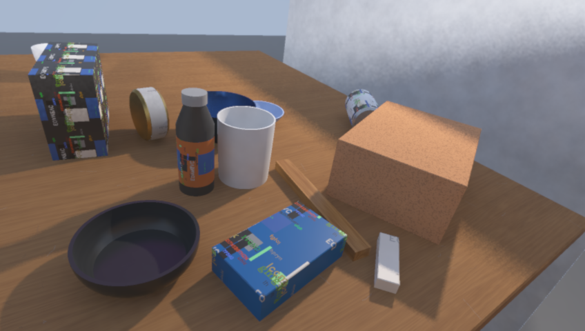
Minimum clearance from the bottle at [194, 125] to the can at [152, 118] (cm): 10.3
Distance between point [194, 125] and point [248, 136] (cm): 6.9
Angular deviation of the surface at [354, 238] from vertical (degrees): 90
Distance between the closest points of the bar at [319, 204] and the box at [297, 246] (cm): 0.8
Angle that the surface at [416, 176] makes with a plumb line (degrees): 0
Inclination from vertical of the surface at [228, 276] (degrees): 0
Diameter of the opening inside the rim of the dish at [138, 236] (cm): 11.0
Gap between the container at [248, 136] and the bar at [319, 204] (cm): 1.7
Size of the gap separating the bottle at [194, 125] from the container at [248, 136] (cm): 0.9
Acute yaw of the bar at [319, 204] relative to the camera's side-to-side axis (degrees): 62
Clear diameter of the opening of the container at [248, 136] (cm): 7.6
